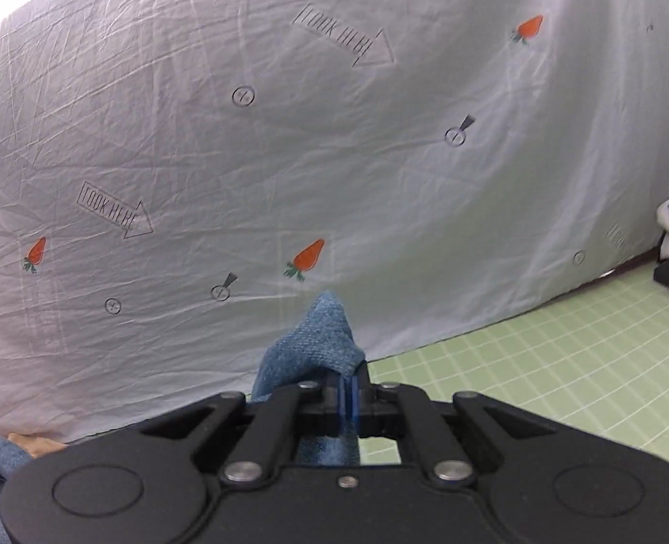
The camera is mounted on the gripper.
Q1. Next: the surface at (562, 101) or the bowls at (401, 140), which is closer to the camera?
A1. bowls not found

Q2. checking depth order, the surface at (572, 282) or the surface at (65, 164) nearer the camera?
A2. surface at (65, 164)

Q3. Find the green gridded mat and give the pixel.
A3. (560, 369)

